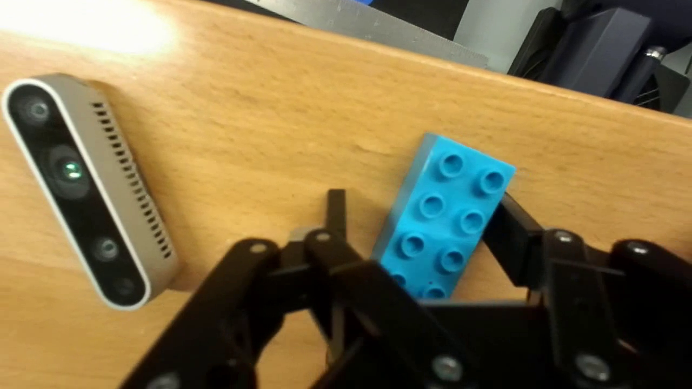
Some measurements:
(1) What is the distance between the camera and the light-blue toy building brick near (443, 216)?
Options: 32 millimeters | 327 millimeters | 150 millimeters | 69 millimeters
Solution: 150 millimeters
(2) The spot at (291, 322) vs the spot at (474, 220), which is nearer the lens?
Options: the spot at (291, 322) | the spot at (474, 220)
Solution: the spot at (474, 220)
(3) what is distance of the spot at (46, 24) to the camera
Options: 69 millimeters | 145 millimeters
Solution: 145 millimeters
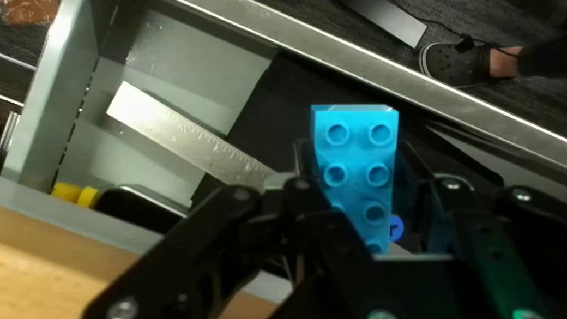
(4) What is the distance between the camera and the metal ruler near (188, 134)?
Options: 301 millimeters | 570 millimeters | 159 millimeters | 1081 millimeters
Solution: 301 millimeters
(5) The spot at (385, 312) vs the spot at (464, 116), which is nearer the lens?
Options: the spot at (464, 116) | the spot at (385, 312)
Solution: the spot at (385, 312)
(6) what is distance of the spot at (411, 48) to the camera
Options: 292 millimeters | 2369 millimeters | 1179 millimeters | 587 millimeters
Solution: 1179 millimeters
